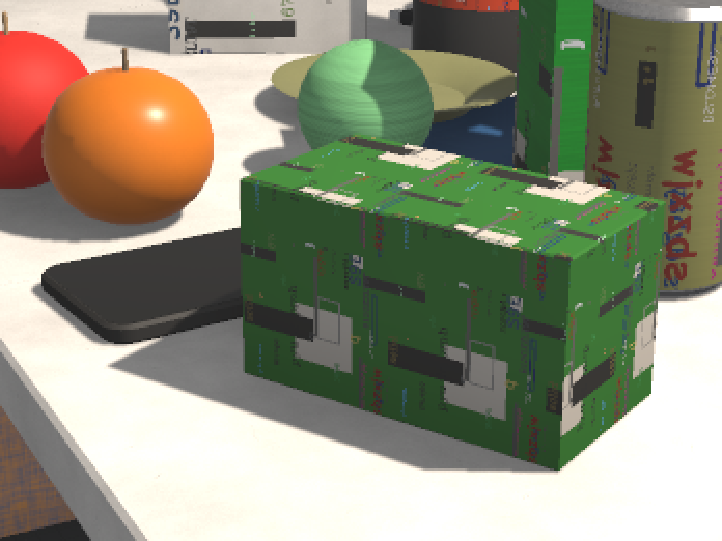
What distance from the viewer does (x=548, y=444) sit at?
20.30 inches

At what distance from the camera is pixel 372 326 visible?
1.786 ft

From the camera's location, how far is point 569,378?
0.507 m

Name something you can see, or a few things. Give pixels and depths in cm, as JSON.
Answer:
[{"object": "ball", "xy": [366, 96], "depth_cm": 75.7}]

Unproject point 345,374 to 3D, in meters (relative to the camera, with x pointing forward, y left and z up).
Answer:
(0.558, 0.005, -0.036)

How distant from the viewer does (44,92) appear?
73.9 cm

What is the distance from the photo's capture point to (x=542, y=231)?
51.2 cm

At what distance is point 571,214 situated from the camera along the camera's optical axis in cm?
52.7

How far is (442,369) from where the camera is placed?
0.532 metres

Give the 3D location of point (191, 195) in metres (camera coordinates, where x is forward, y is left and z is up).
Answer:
(0.720, 0.074, 0.033)

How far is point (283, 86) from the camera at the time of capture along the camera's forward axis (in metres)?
0.896
